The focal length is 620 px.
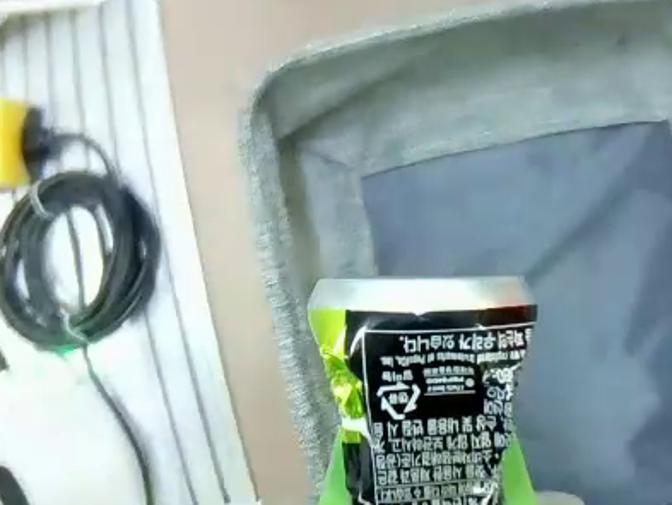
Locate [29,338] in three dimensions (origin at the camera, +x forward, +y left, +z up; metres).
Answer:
(0.479, 0.263, -0.068)

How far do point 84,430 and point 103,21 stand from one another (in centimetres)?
34.4

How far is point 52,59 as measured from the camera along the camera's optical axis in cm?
51.1

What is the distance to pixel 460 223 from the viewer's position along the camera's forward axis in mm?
299

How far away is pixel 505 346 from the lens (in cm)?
10.7

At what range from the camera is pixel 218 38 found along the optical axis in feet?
1.092

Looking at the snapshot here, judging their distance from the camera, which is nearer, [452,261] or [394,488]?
[394,488]

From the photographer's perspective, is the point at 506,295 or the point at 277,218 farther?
the point at 277,218

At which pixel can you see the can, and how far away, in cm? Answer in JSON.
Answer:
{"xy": [424, 430], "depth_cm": 10.9}

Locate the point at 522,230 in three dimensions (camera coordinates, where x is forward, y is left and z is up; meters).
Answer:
(0.292, -0.091, 0.011)

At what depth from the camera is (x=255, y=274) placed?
12.95 inches

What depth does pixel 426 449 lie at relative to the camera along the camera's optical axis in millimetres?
110

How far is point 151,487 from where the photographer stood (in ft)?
1.596

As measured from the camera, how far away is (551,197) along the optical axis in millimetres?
289

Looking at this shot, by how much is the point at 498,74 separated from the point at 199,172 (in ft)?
0.551

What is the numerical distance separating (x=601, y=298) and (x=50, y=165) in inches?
17.86

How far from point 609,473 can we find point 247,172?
23.2 centimetres

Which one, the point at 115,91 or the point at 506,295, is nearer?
the point at 506,295
